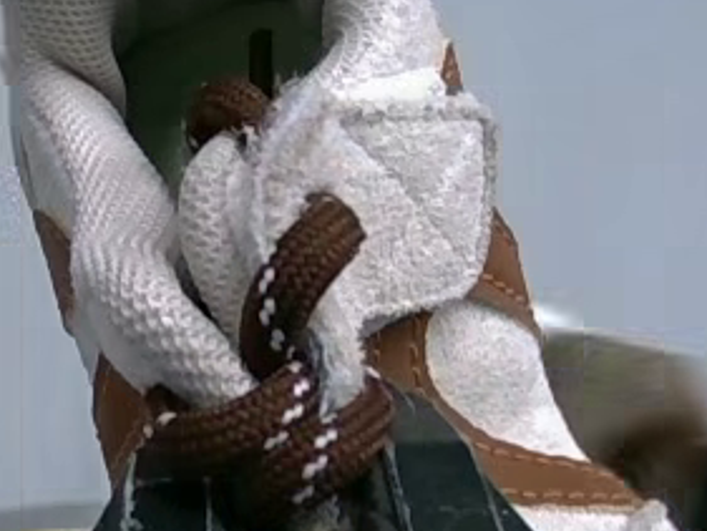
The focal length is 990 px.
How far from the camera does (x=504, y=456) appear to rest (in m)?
0.099

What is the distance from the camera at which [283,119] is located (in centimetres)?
8.9

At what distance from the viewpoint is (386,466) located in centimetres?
7.2

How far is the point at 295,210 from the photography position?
83mm

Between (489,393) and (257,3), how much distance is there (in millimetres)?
53

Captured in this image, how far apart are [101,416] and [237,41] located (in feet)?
0.169

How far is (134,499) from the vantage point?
0.216ft

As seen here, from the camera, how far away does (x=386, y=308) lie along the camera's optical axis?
9.2cm

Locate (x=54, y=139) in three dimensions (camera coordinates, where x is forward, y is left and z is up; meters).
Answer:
(0.104, 0.032, 0.014)

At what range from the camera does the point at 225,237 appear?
82 mm

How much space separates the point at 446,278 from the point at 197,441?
0.134 feet

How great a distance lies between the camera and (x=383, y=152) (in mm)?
99

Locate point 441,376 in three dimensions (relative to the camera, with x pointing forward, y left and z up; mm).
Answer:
(99, -8, -11)

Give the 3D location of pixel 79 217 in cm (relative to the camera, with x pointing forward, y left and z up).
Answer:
(9.3, 2.6, 0.5)

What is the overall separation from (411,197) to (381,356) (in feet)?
0.057

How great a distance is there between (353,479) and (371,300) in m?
0.023

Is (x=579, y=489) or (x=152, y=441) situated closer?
(x=152, y=441)

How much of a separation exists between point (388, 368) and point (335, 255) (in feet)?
0.059

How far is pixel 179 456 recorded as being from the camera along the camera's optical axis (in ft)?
0.223
